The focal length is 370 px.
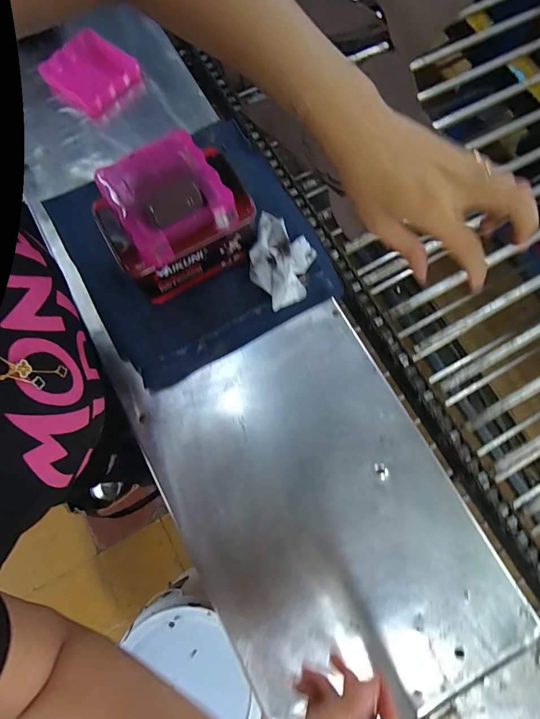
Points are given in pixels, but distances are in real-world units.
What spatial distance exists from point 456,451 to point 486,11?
774 millimetres

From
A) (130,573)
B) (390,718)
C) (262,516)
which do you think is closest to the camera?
(390,718)

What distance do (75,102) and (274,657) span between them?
0.755 metres

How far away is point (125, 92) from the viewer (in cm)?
55.7

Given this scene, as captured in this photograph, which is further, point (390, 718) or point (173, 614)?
point (173, 614)

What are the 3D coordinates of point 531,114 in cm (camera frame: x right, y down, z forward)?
(41.5, -38.8, 58.4)

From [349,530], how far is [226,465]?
0.158 m

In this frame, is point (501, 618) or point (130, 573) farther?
point (130, 573)

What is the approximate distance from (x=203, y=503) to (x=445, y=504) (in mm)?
280

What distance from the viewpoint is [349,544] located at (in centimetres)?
41.2

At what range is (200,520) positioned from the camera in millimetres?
411

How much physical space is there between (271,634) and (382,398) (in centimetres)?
28.7

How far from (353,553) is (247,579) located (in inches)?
4.77

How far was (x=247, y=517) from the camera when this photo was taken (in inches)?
16.32

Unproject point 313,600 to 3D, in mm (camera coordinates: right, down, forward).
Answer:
(48, 261, 400)

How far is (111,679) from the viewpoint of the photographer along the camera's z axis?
31.2 cm

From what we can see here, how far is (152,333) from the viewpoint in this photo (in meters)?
0.459

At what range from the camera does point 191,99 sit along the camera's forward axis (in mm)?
540

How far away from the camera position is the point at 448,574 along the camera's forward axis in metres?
0.411

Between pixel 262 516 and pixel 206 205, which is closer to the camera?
pixel 206 205

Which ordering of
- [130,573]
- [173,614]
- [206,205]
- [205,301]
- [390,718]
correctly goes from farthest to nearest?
[130,573], [173,614], [205,301], [206,205], [390,718]

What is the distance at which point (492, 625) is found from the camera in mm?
398

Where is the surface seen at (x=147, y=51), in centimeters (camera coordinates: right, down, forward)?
(-19.1, -48.2, 57.7)
